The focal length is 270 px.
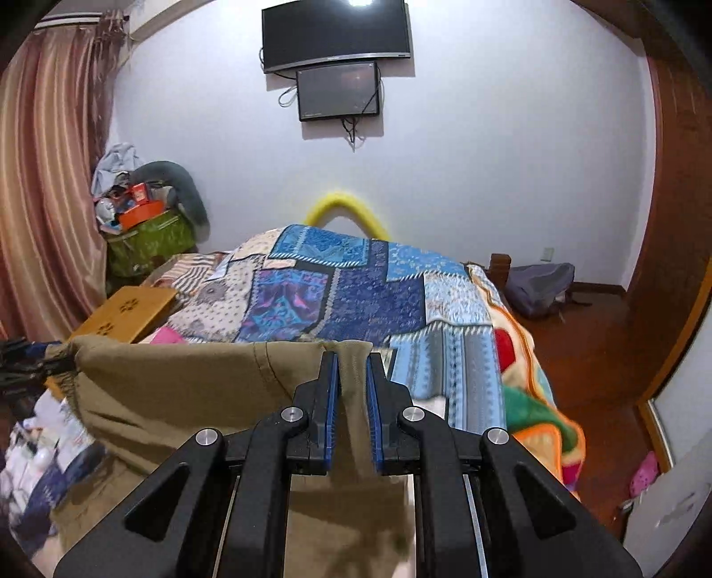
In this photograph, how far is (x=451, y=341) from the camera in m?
0.396

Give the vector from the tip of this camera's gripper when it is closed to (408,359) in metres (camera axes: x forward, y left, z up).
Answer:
(0.269, -0.090, -0.060)

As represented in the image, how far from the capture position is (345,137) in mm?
1187

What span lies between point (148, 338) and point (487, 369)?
68.4 centimetres

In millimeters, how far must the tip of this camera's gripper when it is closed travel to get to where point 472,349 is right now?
314

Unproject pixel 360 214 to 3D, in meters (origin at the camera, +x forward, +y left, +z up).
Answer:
(1.385, -0.064, 0.413)

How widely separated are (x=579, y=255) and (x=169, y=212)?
8.310ft

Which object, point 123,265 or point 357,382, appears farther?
point 123,265

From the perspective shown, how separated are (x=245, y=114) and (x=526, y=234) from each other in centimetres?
168.4

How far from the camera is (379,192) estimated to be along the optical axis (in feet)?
4.323

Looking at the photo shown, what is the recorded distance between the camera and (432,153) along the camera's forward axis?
3.829ft

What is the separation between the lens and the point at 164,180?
1.213 metres

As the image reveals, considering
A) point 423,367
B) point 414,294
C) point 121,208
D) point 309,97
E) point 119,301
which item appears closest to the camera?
point 423,367

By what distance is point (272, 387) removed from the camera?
0.119 meters

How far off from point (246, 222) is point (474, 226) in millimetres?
1284

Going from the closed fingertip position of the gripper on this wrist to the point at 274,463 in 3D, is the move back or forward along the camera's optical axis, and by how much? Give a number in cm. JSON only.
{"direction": "back", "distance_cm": 7.3}

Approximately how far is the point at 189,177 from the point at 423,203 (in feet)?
4.343

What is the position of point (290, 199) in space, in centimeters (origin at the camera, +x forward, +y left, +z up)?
(140.0, 31.0, 51.1)

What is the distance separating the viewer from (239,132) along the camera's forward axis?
3.996 ft

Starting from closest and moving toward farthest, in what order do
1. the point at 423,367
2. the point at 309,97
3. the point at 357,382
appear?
the point at 357,382 → the point at 423,367 → the point at 309,97

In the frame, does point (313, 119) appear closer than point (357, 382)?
No

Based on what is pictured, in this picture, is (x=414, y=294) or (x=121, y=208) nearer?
(x=414, y=294)

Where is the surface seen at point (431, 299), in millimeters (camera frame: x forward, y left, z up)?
(470, -148, -7)

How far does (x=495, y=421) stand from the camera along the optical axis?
0.930 ft

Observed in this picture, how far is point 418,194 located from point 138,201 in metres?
1.498

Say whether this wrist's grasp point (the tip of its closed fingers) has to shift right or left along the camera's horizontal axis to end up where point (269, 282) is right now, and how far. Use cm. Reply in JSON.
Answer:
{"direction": "left", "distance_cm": 18.4}

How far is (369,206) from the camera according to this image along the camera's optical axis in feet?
4.476
